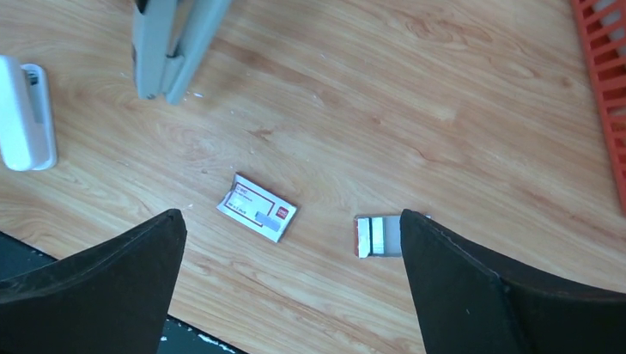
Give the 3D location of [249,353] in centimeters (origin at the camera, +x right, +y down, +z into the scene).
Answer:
(-6.3, 17.5, 36.3)

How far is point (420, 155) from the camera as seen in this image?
1.184ft

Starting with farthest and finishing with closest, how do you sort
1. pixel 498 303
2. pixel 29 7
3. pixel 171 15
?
1. pixel 29 7
2. pixel 171 15
3. pixel 498 303

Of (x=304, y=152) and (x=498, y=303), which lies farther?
(x=304, y=152)

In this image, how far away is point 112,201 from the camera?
360 mm

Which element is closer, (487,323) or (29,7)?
(487,323)

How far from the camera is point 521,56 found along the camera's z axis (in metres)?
0.36

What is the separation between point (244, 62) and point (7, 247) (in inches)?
12.06

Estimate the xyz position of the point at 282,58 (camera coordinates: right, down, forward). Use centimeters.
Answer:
(-3.1, -11.6, 35.9)

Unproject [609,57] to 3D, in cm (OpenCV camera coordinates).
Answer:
(25.4, -10.2, 32.7)

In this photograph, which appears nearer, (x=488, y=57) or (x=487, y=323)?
(x=487, y=323)

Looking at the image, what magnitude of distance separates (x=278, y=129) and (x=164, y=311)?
10.10 inches

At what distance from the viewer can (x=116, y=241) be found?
10.1cm

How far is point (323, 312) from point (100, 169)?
26.5 centimetres

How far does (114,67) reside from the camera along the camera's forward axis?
1.174 feet

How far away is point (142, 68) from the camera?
0.26 meters

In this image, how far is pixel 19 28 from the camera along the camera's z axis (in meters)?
0.36

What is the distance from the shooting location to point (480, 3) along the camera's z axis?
0.36m

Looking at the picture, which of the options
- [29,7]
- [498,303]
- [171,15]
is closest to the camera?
[498,303]

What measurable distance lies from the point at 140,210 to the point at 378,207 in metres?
0.24

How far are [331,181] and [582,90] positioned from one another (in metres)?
0.25

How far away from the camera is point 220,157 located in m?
0.36

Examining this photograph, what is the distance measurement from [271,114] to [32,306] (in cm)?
31.1
